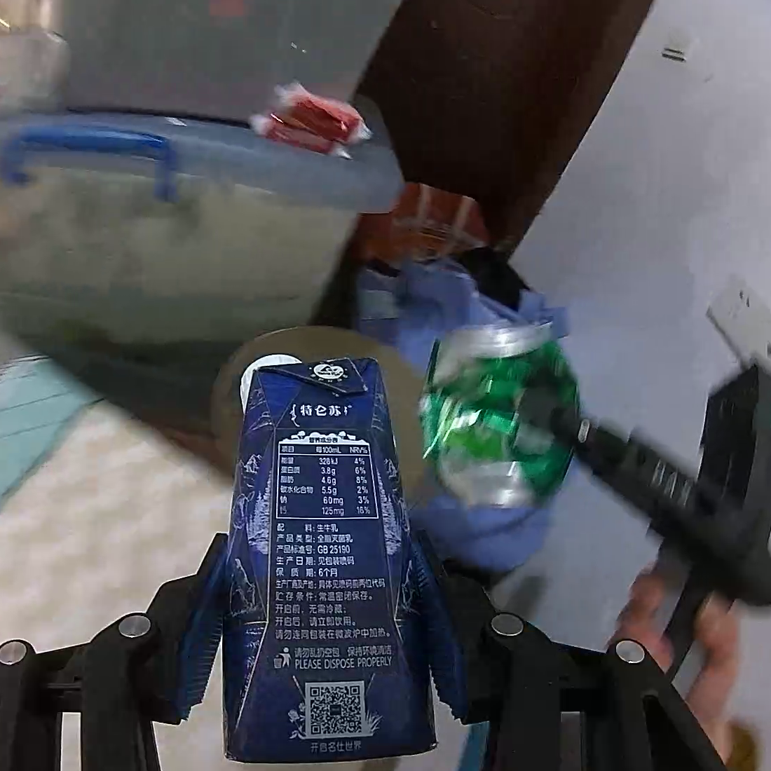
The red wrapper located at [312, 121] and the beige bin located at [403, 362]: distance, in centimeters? 25.0
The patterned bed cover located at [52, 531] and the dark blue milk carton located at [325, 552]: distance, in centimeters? 21.0
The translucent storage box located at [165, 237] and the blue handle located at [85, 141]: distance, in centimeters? 11.3
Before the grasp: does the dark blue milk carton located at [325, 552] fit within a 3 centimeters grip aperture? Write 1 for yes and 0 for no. 0
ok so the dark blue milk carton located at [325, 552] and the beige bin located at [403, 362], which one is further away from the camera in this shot beige bin
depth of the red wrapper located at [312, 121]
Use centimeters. 25.3
